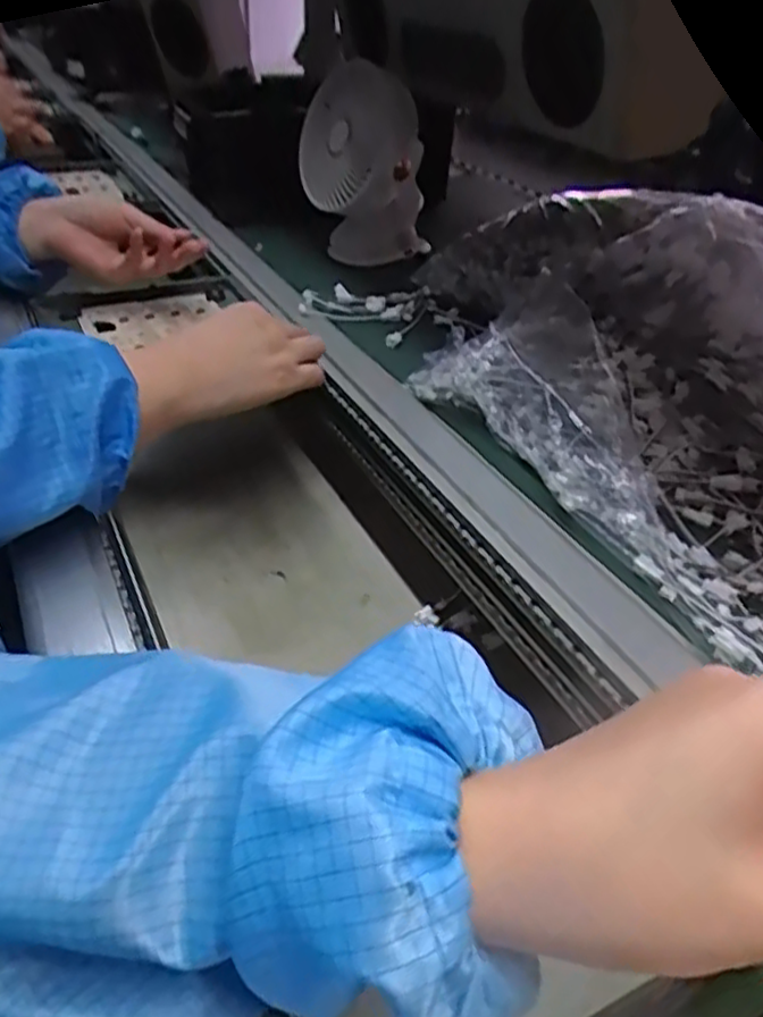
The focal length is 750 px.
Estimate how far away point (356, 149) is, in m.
0.764
